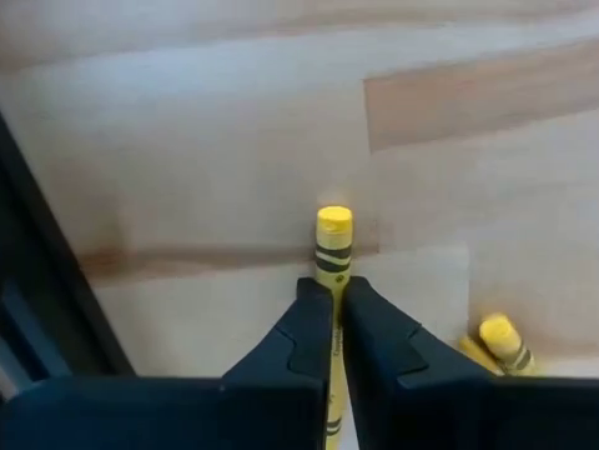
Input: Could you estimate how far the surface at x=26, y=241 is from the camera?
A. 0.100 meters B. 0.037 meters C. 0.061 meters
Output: A. 0.100 meters
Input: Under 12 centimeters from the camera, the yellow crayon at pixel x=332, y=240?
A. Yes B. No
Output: A. Yes
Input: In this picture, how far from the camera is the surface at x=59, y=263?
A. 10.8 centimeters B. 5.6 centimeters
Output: A. 10.8 centimeters
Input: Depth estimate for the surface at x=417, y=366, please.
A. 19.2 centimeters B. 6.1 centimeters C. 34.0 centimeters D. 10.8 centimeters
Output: B. 6.1 centimeters
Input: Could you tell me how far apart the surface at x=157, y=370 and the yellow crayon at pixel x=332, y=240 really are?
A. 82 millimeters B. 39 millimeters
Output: A. 82 millimeters
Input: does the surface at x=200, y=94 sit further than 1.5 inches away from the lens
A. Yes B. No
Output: A. Yes
